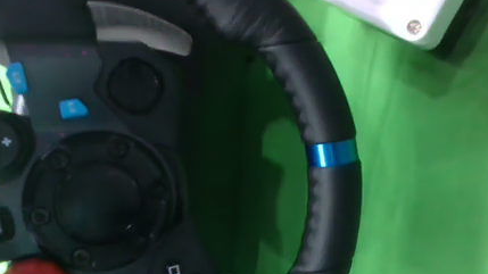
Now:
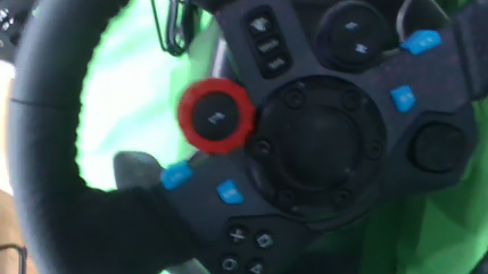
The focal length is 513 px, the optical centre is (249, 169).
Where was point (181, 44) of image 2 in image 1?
hidden
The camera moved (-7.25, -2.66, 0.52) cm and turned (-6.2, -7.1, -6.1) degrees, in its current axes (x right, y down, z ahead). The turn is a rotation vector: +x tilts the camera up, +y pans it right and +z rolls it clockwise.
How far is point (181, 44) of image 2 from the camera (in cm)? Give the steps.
Match in image 1: hidden, so can't triangulate
Depth by eye ≈ 51.8 cm
